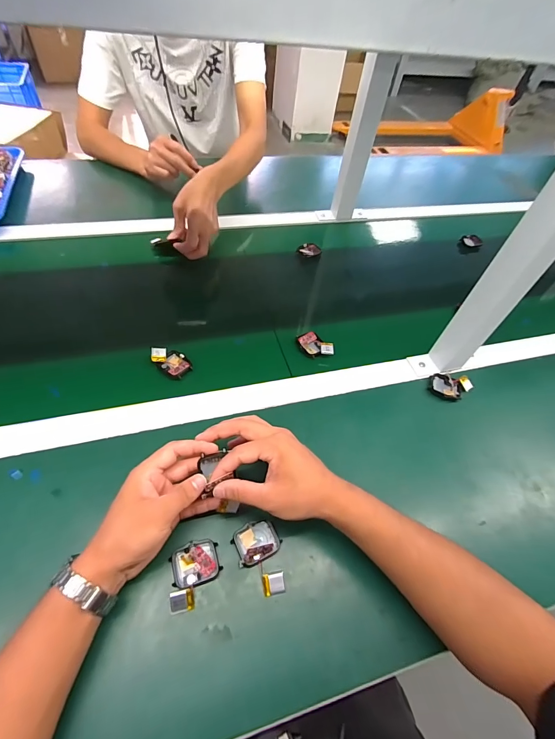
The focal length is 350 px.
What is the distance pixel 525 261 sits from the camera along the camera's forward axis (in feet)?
1.25

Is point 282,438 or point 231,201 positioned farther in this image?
point 231,201

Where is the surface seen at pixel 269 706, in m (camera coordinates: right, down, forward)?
(-0.007, 0.298, 0.310)

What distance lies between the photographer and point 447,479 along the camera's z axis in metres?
0.45

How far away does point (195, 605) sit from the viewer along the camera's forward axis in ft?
1.10

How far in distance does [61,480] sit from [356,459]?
0.35 m

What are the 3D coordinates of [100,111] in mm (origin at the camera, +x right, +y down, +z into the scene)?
(-406, -592, 806)

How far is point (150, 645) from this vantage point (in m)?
0.31

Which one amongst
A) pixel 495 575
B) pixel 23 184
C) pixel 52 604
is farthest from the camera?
pixel 23 184

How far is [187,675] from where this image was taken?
0.31m

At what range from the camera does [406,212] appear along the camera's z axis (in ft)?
2.50

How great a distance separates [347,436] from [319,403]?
0.186 ft

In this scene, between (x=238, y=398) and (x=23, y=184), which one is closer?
(x=238, y=398)

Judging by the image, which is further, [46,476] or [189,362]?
[189,362]

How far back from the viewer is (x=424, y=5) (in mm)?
221

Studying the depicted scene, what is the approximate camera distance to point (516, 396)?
525mm

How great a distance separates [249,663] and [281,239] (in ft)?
2.58

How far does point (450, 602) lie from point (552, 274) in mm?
1248

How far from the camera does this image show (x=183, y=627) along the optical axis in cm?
32.4

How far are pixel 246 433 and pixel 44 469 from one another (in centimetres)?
23.7

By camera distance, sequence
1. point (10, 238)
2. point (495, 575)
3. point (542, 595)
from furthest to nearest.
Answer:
point (10, 238) > point (542, 595) > point (495, 575)

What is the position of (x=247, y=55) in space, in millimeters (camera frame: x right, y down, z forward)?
(-63, -663, 742)

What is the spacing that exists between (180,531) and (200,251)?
1.519ft
